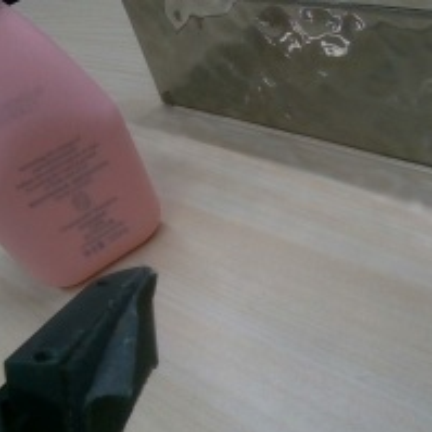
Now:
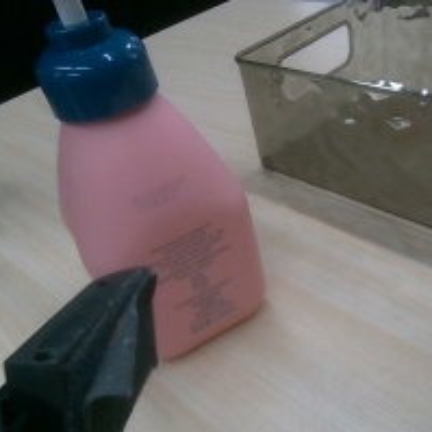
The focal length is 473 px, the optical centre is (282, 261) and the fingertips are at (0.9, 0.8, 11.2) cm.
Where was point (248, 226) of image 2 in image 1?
[126, 142]
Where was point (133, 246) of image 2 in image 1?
out of view
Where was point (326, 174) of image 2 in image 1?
[223, 101]
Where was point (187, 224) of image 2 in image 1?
[55, 139]
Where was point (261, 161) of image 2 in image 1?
[161, 98]
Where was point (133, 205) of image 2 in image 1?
out of view
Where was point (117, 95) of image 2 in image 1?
out of view
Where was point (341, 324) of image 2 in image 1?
[238, 236]
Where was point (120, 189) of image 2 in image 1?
out of view
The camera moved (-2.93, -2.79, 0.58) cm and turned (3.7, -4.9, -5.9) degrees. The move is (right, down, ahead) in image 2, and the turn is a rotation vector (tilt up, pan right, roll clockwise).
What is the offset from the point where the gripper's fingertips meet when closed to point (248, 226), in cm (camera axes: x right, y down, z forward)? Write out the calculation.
Same point in image 1: (126, 142)
Lens distortion: small
Without the rotation = (126, 142) rotated by (-3.7, 4.9, 5.9) degrees = (183, 164)
Parallax in x = 183 − 248 = -65 px
Pixels from centre = 183 − 282 = -99 px
Depth = (focal length × move right − pixels from centre × move ahead) ÷ parallax = (473 × (-2.93) − (-99) × 0.58) ÷ (-65) = (-1385.89 − (-57.42)) ÷ (-65) = -1328.47 ÷ (-65) = 20.4 cm
Right of the camera = (x − centre x) × depth ÷ focal length = (248 − 282) × 20.4 ÷ 473 = -1.5 cm
Down from the camera = (y − centre y) × depth ÷ focal length = (226 − 261) × 20.4 ÷ 473 = -1.5 cm
From the fingertips = (right, down, depth) − fingertips = (-1.5, -1.5, 20.4) − (0.9, 0.8, 11.2) = (-2.4, -2.3, 9.2) cm
Would closing now pinch that exact spot? no
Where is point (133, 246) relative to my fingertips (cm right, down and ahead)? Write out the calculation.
Same point in image 1: out of view, so can't triangulate
Depth by eye ≈ 17.3 cm
Right of the camera = (x − centre x) × depth ÷ focal length = (133 − 282) × 17.3 ÷ 473 = -5.4 cm
Down from the camera = (y − centre y) × depth ÷ focal length = (246 − 261) × 17.3 ÷ 473 = -0.5 cm
From the fingertips = (right, down, depth) − fingertips = (-5.4, -0.5, 17.3) − (0.9, 0.8, 11.2) = (-6.3, -1.3, 6.1) cm
Would closing now pinch that exact spot? no
